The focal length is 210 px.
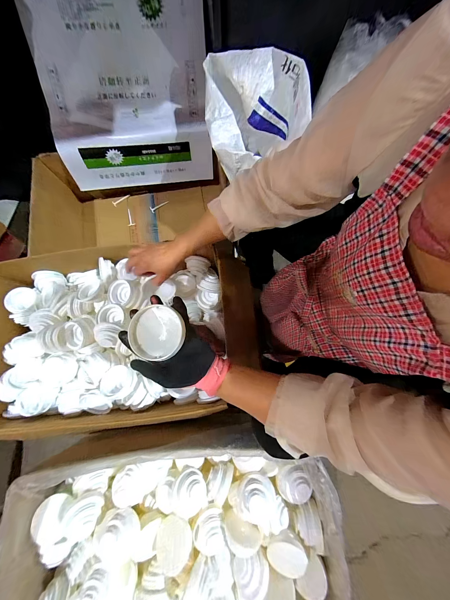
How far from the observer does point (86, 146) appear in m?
0.78

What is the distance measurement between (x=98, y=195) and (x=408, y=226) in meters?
1.14

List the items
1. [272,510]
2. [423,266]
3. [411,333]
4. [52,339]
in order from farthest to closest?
[52,339] → [272,510] → [411,333] → [423,266]

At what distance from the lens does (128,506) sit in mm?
505

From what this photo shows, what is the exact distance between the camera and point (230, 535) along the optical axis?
47.3cm

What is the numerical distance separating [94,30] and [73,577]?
1.55 metres

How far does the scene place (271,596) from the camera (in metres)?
0.44

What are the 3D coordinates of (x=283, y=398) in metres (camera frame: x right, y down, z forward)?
(0.088, 0.147, 0.308)

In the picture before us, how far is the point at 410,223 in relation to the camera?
194 millimetres

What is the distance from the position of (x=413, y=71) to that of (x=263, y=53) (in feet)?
2.32

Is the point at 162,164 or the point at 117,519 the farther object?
the point at 162,164

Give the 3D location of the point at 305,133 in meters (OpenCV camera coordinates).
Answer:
(0.104, -0.215, 0.265)

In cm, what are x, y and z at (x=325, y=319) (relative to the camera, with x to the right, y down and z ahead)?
(20.4, 3.9, 41.7)

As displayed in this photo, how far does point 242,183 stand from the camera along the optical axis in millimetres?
361

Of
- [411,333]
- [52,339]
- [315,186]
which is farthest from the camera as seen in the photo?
[52,339]

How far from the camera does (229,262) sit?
2.375ft

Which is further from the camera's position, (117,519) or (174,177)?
(174,177)

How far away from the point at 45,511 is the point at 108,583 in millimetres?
225

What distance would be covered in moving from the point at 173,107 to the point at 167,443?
3.557 feet

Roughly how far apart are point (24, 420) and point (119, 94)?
1093 mm

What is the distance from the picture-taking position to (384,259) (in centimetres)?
21.9

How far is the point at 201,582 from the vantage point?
1.456ft

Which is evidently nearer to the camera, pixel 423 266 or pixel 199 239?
pixel 423 266
